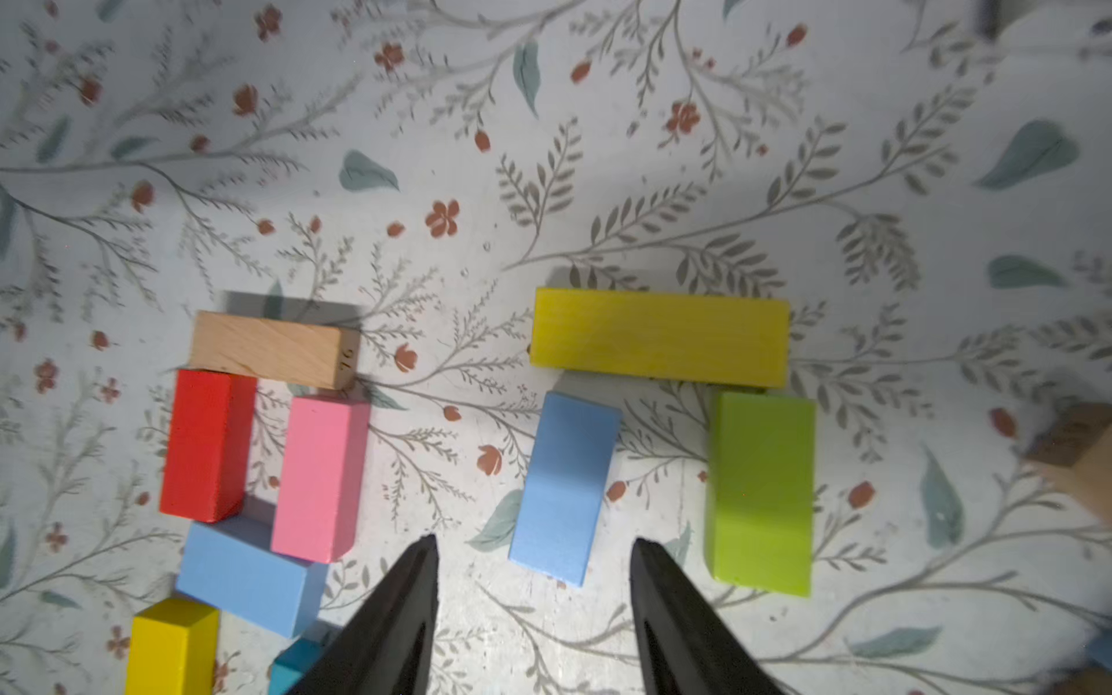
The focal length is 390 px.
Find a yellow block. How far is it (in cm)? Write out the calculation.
Position in the image: (659, 336)
Opposite edges: (533, 322), (789, 345)
Apparent size = sqrt((789 - 533)**2 + (345 - 322)**2) = 257 px
Actual size ~ 9.0 cm
Distance from the camera = focal length * actual size / apparent size = 390 * 9.0 / 257 = 13.7 cm
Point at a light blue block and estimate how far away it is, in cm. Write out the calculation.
Position in the image: (567, 487)
Opposite edges: (525, 480), (603, 498)
Apparent size = sqrt((603 - 525)**2 + (498 - 480)**2) = 80 px
Actual size ~ 2.9 cm
Distance from the camera = focal length * actual size / apparent size = 390 * 2.9 / 80 = 14.1 cm
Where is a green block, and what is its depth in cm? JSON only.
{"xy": [761, 493], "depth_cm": 13.0}
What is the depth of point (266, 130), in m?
0.196
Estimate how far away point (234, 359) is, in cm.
17.3
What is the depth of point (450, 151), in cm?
17.7
